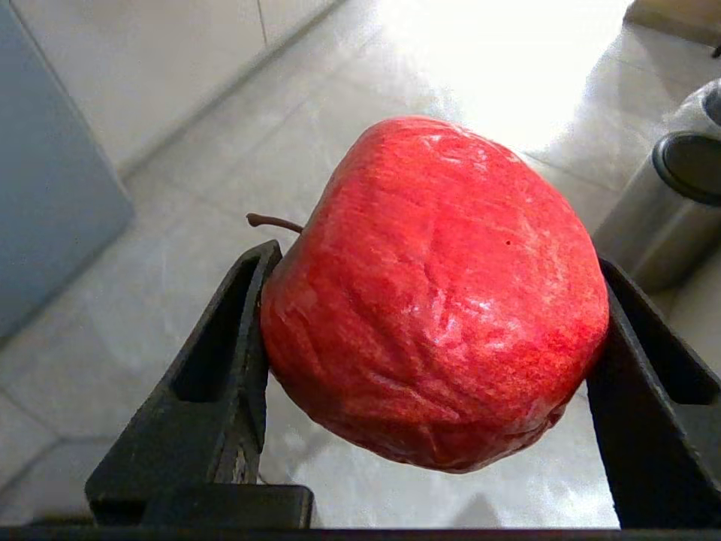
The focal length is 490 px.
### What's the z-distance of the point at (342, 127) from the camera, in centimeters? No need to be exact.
That's 133 cm.

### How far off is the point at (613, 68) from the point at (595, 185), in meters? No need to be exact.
Roughly 0.48 m.

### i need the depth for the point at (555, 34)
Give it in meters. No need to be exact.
1.50 m, roughly.

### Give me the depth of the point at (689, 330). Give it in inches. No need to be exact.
That's 36 in.

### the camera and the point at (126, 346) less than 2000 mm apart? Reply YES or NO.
YES

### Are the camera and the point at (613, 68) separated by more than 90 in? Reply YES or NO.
NO

